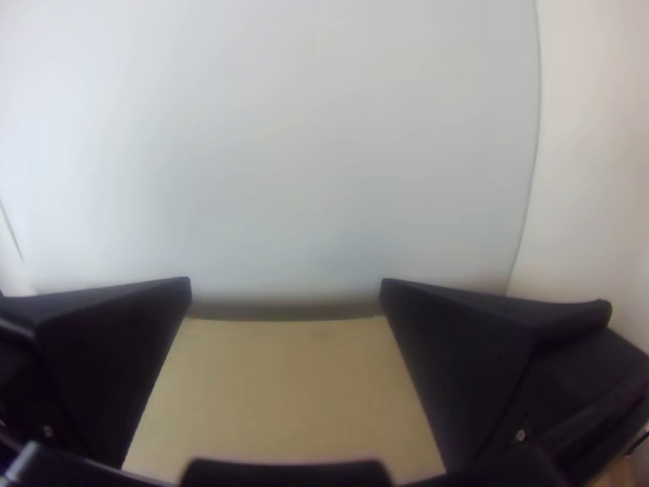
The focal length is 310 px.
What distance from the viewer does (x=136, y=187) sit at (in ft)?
2.232

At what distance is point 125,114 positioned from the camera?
58.0 centimetres

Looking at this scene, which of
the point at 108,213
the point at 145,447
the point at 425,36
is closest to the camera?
the point at 145,447

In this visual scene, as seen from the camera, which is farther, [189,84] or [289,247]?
[289,247]

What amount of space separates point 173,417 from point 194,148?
56.6 cm

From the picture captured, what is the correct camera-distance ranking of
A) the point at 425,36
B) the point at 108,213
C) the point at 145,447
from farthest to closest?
1. the point at 108,213
2. the point at 425,36
3. the point at 145,447

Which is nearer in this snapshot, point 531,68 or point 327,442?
point 327,442

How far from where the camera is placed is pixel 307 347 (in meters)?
0.593

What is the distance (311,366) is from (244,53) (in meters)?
0.631

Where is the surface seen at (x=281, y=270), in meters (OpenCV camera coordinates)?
(-0.112, 0.071, 0.813)

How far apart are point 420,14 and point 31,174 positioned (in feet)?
3.898

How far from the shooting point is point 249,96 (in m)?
0.576

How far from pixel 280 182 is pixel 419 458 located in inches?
24.19

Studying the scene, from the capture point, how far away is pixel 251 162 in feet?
2.152

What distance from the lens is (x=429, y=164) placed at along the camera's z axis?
662 millimetres

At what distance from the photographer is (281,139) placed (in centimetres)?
62.9

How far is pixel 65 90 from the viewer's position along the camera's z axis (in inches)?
20.83

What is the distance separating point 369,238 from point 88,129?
787 millimetres

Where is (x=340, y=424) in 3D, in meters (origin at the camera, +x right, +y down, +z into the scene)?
(0.033, 0.296, 0.444)

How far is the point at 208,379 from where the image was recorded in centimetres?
51.9

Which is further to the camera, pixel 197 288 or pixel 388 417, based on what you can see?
pixel 197 288

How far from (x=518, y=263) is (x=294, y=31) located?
34.29 inches

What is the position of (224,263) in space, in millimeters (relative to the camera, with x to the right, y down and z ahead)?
(-266, 58, 805)
